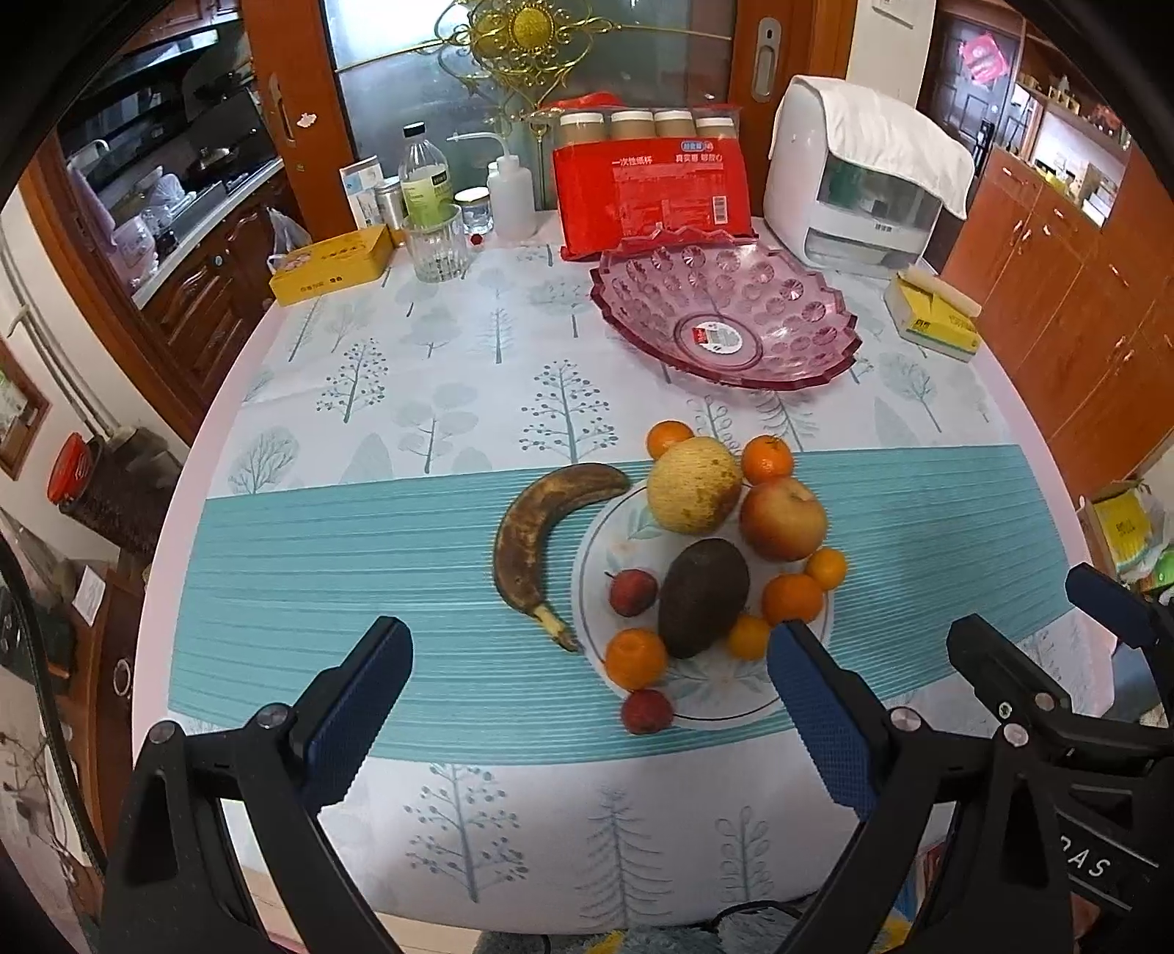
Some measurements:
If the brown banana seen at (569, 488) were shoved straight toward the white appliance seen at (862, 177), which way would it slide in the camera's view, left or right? right
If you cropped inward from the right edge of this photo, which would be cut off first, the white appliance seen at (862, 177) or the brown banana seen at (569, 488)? the white appliance
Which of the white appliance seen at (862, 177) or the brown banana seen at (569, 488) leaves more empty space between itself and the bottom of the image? the white appliance
